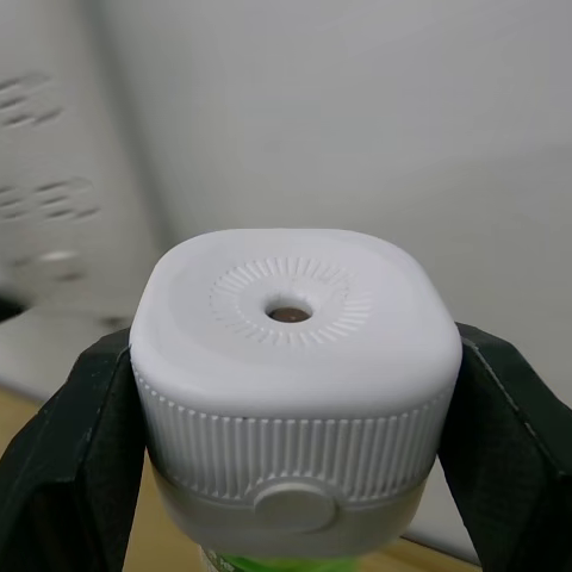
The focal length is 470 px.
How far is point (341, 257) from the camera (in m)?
0.099
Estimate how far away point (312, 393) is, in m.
0.063
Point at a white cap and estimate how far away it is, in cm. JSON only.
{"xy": [296, 428], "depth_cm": 6.4}
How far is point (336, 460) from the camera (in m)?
0.067
